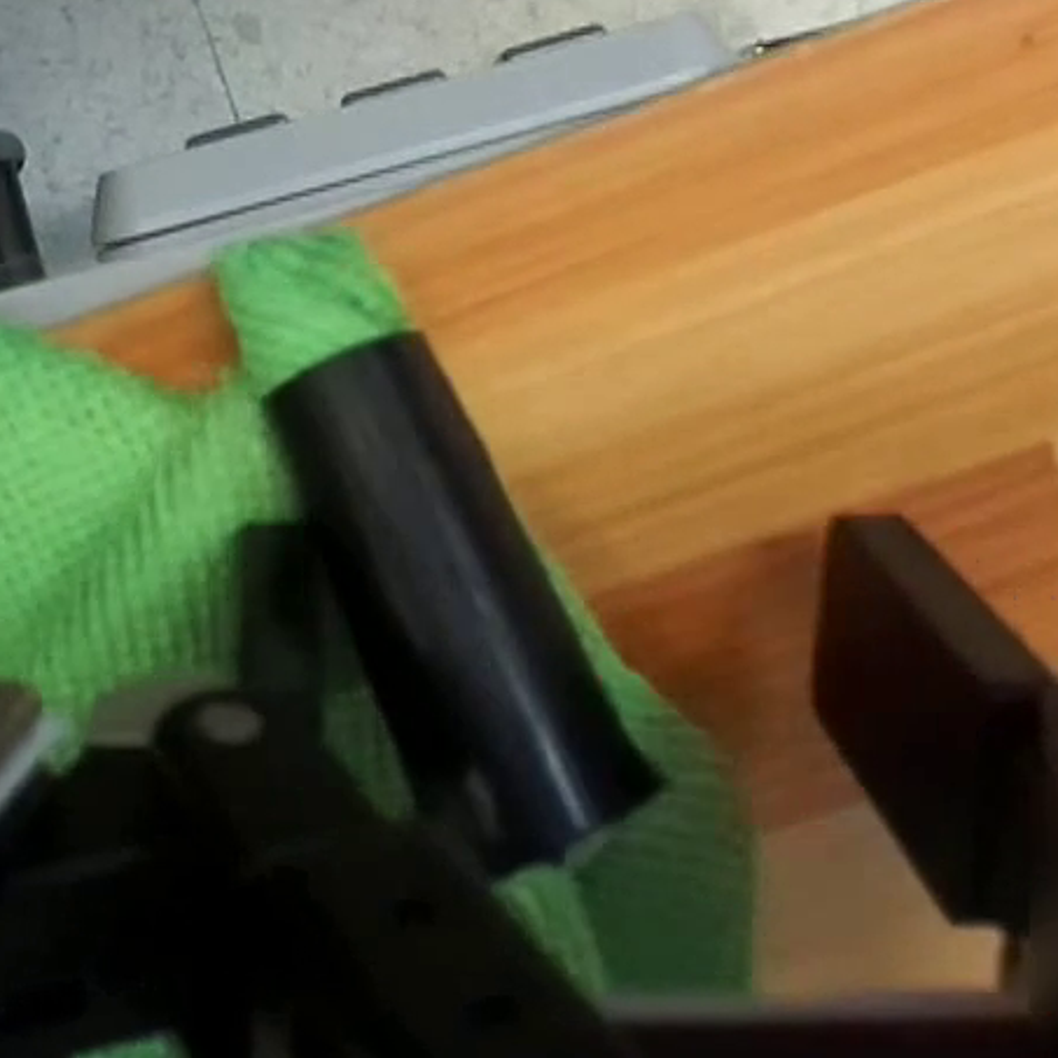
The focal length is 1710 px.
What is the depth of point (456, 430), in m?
0.176
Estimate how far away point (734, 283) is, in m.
0.183
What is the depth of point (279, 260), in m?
0.187
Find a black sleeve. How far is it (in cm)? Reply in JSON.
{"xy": [454, 596], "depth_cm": 16.8}
